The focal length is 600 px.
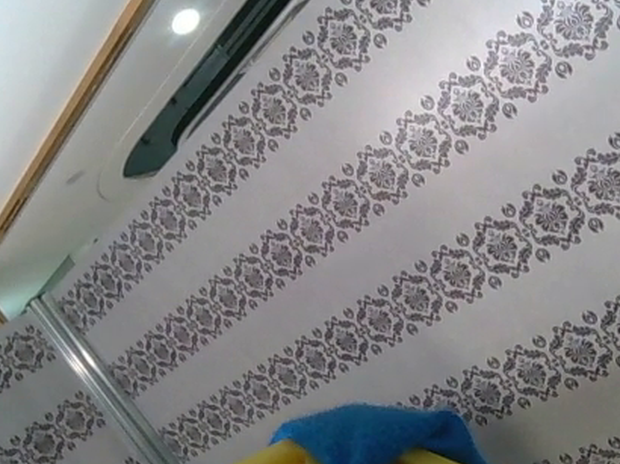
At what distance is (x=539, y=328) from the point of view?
61.4cm

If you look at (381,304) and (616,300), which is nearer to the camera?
(616,300)

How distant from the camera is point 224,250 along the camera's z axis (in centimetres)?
79.3

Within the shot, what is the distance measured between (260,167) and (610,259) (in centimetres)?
39.6

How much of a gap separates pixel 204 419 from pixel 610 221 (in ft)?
2.163

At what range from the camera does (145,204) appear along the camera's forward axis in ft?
2.740

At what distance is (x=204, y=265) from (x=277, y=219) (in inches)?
5.78

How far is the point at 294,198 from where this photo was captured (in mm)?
712

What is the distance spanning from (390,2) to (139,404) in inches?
29.48

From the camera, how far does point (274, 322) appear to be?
0.793 m

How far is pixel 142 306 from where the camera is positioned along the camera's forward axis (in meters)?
0.907

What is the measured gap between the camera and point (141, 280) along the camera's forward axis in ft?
2.918

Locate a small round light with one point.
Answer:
(185,20)

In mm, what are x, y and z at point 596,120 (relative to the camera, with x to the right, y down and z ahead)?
(255, -100, 520)

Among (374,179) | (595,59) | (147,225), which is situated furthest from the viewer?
(147,225)

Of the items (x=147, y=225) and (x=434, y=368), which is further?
(x=147, y=225)

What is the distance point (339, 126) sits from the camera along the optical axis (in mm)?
651

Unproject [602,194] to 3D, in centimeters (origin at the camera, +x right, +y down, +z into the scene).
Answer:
(27.0, -3.5, 53.8)
